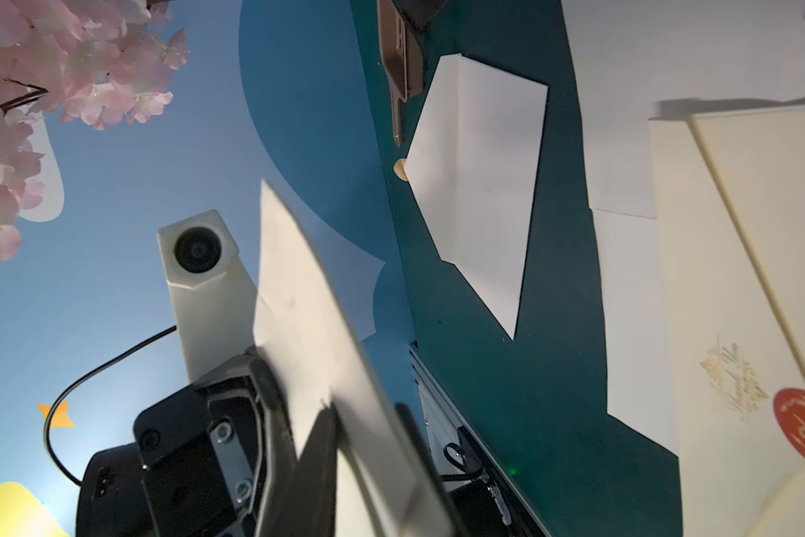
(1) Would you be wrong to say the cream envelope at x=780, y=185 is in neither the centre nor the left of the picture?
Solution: no
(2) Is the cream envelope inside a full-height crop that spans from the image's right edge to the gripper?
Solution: yes
